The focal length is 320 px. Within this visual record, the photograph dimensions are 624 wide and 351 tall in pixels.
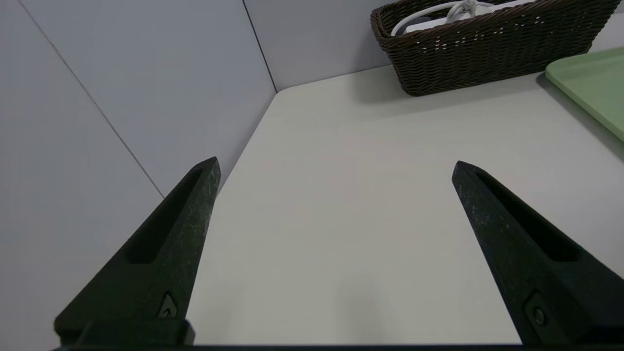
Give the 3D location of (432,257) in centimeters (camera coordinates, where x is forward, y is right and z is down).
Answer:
(24.7, 9.5, 6.3)

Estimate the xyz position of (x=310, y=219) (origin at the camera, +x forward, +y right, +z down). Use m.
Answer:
(0.324, -0.001, 0.043)

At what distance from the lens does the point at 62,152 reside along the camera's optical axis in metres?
0.245

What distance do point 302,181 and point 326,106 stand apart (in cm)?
20.4

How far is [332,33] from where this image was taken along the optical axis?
587 millimetres

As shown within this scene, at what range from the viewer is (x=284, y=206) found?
352mm

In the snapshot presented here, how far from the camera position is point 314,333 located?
0.226 m

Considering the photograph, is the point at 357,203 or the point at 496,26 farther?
the point at 496,26

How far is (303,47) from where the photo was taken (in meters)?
0.611

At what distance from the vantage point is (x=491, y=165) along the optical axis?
30.8cm

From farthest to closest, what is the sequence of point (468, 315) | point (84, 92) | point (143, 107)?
point (143, 107) > point (84, 92) > point (468, 315)

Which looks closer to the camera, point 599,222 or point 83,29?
point 599,222

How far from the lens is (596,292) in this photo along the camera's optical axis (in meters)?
0.066

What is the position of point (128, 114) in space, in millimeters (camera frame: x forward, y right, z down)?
(308, -181, -63)

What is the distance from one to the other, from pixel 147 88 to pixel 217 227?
0.169 metres

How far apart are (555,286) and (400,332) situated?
0.159 meters

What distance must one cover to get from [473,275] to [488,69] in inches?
12.50

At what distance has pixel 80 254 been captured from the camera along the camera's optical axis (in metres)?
0.249

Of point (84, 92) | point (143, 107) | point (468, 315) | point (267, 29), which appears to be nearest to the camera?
point (468, 315)

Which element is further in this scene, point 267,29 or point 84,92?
point 267,29

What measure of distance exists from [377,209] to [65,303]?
267 millimetres

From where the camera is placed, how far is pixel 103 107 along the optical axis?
0.928 feet

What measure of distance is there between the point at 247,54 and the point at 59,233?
17.03 inches
